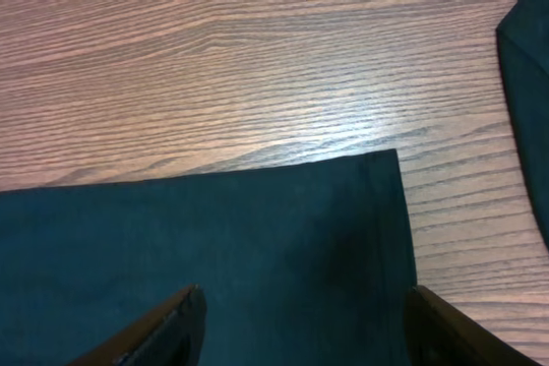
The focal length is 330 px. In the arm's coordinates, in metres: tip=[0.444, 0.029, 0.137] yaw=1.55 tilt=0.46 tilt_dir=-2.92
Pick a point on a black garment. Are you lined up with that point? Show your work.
Black garment: pixel (287, 237)
Going straight down, the gripper lands at: (326, 233)
Gap right in the picture ≈ -0.029 m
Gap up in the picture ≈ -0.004 m
Picture right, in the arm's axes = (cos(yaw), sin(yaw)) = (cos(1.55), sin(1.55)) = (0.021, 1.000)
Picture up, in the arm's axes = (-sin(yaw), cos(yaw)) = (-1.000, 0.021)
Move = gap right × picture right + gap up × picture up = -0.029 × (0.021, 1.000) + (-0.004) × (-1.000, 0.021) = (0.003, -0.029) m
Target = tip + move = (0.444, 0.029) + (0.003, -0.029) = (0.447, 0.000) m
Distance to move = √(0.003² + (-0.029)²) = 0.029 m
Lined up (within 0.02 m)? 0.029 ≥ 0.02, so no
